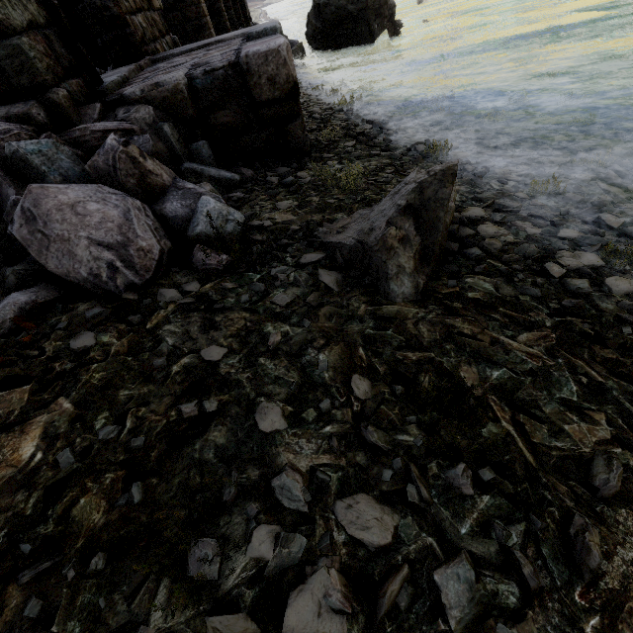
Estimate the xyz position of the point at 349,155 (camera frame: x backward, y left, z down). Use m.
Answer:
(-4.24, -0.44, -2.15)

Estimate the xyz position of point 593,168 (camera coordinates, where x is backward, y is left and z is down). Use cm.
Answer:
(-352, -308, -164)

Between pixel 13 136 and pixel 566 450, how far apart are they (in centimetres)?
420

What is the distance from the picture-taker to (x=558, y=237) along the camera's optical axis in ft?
8.11

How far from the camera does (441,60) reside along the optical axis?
38.5 ft

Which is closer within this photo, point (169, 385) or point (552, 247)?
point (169, 385)

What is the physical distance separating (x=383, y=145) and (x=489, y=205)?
2.34 meters

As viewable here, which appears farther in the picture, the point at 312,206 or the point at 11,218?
the point at 312,206

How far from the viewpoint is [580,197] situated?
2.93 meters

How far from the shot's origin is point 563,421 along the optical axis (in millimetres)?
1312

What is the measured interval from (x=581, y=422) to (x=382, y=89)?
10.0 m

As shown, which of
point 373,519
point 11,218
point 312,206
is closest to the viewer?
point 373,519

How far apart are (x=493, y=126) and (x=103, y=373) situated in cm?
641

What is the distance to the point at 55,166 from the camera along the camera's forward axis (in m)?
2.52

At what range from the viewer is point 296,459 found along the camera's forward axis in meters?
1.21

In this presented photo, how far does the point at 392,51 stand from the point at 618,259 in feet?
63.2

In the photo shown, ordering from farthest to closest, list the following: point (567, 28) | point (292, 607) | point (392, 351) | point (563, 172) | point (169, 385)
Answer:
point (567, 28) > point (563, 172) > point (392, 351) > point (169, 385) > point (292, 607)

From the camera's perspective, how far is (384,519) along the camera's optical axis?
1045 millimetres

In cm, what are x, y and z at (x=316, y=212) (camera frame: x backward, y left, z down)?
(-295, 0, -97)

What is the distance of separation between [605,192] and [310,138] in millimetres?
3858

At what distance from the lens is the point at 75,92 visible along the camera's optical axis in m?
3.39

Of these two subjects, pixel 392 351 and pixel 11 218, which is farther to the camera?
pixel 11 218

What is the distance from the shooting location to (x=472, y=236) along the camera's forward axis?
252 cm
